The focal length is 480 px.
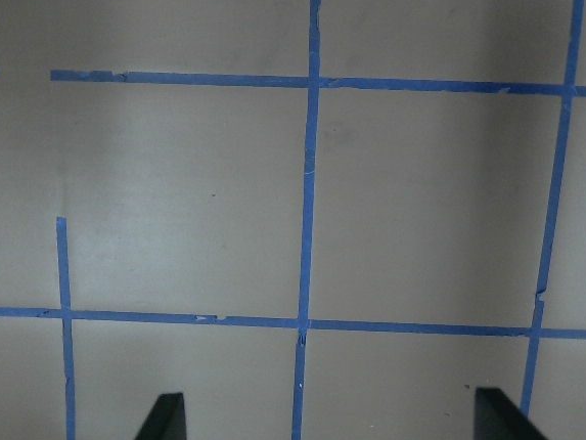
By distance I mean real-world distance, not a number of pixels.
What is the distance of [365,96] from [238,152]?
13.2cm

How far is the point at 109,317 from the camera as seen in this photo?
0.49m

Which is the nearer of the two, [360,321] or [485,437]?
[485,437]

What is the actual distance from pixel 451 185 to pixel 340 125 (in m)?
0.12

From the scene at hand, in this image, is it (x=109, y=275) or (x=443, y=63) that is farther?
(x=109, y=275)

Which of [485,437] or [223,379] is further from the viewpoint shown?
[223,379]

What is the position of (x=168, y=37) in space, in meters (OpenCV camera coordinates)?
(-0.116, -0.170, 0.446)

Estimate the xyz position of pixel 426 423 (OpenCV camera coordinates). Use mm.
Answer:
(143, 217, 504)

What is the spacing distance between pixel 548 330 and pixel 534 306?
30 millimetres

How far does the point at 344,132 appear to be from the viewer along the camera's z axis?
17.98 inches

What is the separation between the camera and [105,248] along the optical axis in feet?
1.57

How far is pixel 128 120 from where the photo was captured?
1.506ft

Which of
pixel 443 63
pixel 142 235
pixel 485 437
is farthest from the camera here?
pixel 142 235

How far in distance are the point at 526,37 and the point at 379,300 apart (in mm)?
283

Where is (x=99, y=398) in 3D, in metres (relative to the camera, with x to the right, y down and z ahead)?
(-0.208, 0.192, 0.507)

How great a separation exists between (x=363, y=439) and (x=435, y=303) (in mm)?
169

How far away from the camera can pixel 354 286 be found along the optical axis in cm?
48.1

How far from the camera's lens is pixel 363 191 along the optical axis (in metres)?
0.47

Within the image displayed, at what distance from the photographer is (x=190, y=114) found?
0.46m

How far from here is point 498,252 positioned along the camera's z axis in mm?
472

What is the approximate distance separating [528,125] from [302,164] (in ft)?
0.71

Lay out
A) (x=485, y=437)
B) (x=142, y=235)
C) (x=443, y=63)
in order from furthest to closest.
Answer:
(x=142, y=235)
(x=443, y=63)
(x=485, y=437)

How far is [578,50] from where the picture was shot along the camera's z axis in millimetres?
440
